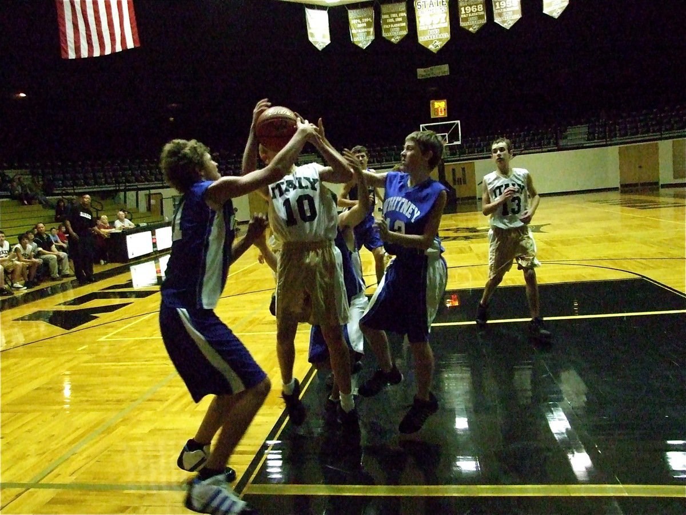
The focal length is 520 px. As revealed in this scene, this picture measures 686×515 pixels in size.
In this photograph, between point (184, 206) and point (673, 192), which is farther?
point (673, 192)

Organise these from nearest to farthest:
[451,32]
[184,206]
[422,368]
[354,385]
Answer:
[184,206]
[422,368]
[354,385]
[451,32]

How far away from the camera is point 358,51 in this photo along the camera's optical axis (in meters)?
20.6

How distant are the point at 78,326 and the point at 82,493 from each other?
4.23 m

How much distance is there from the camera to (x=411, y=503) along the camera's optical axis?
2246mm

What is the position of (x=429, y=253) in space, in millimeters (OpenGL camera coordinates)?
(480, 21, -2895)

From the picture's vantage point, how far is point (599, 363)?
3.67 metres

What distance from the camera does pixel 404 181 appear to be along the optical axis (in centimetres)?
299

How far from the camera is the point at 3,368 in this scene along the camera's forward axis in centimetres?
481

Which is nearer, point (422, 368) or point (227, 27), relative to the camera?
point (422, 368)

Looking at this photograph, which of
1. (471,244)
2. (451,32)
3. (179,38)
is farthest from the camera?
(451,32)

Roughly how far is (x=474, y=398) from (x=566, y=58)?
22280 mm

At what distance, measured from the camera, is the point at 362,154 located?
3.90m

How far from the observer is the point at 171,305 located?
218cm

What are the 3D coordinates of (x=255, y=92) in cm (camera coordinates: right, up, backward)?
(-353, 668, -2100)

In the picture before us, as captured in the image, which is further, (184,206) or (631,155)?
(631,155)

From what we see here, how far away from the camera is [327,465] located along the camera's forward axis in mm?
2637

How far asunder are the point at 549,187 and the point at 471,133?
432 centimetres

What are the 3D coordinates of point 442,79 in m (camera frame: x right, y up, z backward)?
(4.40, 7.88, -23.03)

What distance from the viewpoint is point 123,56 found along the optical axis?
16.4 metres

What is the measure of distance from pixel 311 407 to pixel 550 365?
1719 mm

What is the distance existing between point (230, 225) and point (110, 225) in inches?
493

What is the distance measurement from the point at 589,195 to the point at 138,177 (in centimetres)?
1795
